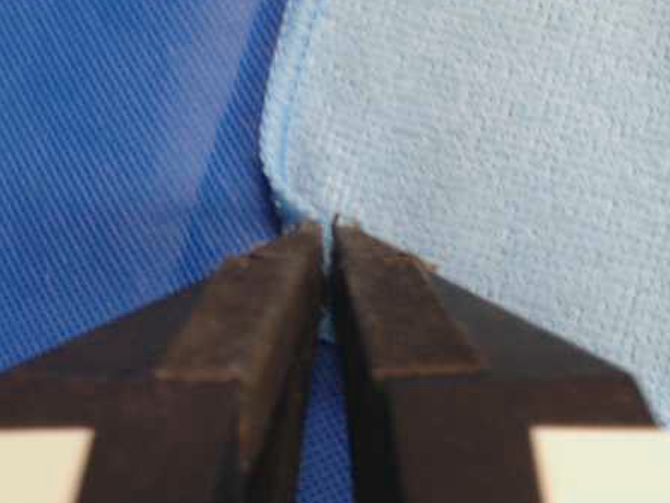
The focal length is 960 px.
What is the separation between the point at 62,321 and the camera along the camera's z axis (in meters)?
0.153

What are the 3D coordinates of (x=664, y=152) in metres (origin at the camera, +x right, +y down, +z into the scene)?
(0.052, -0.016, 0.151)

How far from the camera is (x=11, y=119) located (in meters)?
0.157

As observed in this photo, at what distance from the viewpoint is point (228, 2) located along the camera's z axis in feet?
0.507

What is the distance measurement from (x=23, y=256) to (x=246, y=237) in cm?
3.7

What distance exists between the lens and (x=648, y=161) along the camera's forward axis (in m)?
0.151

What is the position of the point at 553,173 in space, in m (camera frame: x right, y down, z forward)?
(0.033, -0.012, 0.146)

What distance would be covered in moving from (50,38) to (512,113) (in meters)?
0.077

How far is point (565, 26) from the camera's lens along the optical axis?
0.492 ft

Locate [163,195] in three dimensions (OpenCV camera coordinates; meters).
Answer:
(-0.027, -0.009, 0.152)

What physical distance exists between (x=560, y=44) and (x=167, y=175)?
6.5 centimetres

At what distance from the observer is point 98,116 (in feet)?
0.508

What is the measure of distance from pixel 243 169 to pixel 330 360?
3.7 cm

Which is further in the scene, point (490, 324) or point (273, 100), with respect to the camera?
point (273, 100)

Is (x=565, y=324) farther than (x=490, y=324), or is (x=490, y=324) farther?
(x=565, y=324)

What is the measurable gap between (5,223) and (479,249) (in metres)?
0.079

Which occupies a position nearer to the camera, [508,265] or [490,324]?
[490,324]

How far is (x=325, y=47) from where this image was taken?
170 mm

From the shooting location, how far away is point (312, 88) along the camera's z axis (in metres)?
0.170

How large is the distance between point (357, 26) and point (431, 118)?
1.06 inches

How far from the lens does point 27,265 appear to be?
0.154m
